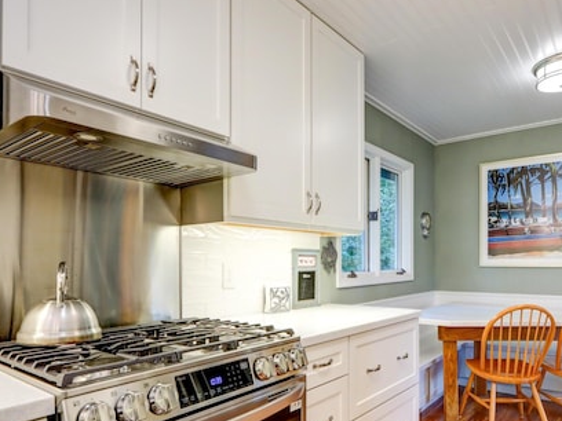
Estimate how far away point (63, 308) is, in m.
1.36
